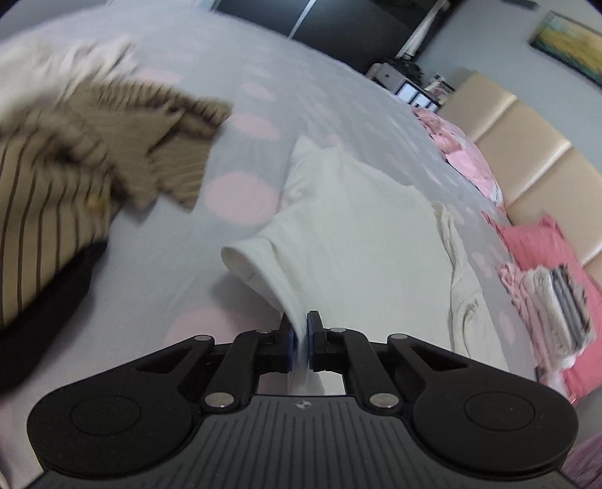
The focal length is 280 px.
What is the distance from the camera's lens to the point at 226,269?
204 millimetres

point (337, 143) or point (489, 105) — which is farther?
point (489, 105)

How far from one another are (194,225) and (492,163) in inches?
59.56

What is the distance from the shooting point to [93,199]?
0.138 metres

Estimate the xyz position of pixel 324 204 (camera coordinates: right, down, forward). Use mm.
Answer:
(23, -50, 304)

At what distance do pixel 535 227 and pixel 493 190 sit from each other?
29.7 centimetres

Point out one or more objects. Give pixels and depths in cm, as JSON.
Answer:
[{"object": "tan striped garment", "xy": [113, 151], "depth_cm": 16.1}, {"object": "white cotton T-shirt", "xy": [358, 226], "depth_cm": 31.9}]

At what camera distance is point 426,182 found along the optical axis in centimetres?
60.7

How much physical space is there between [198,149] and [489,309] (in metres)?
0.497

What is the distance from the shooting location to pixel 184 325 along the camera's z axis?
16.4cm

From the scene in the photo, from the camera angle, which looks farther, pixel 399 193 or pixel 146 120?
pixel 399 193

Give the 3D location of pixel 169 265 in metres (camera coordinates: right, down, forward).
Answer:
(-0.093, 0.010, 0.181)

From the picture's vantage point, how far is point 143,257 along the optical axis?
0.566 feet

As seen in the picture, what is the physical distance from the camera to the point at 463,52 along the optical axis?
149.9 cm

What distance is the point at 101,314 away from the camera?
0.137 m

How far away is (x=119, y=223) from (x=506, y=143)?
1.605 meters

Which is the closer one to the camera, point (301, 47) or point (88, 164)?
point (88, 164)

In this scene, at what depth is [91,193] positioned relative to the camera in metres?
0.137
